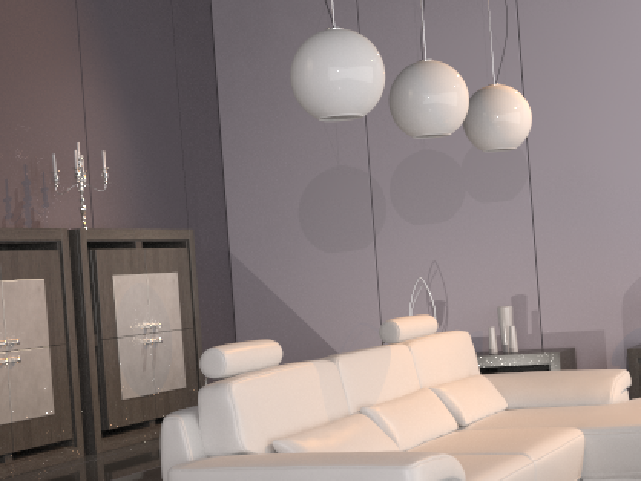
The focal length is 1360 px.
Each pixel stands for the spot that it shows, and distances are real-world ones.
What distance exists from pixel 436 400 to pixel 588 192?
270 cm

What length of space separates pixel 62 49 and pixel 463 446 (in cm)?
345

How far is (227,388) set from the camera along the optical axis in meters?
4.18

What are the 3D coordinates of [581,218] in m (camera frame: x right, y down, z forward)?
(1.50, -0.13, 7.71)

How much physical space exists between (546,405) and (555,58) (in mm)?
2562

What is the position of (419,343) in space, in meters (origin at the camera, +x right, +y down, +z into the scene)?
(0.42, 0.44, 5.69)

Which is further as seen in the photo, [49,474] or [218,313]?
[218,313]

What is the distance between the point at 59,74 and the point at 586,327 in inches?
127

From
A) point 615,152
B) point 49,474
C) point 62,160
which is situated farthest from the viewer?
point 615,152

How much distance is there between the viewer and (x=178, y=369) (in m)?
7.20

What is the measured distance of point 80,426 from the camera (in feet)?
21.0

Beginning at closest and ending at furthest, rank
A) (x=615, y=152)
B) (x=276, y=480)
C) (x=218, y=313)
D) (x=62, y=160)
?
(x=276, y=480) < (x=62, y=160) < (x=615, y=152) < (x=218, y=313)

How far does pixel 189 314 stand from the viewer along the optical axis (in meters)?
7.35

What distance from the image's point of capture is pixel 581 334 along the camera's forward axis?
772 cm

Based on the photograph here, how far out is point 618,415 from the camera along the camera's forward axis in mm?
5367

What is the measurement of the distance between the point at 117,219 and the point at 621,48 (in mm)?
2979

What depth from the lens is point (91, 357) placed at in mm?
6516

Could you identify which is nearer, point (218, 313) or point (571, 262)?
point (571, 262)

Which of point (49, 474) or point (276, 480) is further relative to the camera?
point (49, 474)

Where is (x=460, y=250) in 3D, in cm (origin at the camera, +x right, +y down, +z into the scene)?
(83, 6, 802)

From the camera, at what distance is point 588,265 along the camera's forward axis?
7700mm

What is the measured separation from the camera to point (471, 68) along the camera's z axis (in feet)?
26.2

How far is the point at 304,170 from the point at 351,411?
369 centimetres
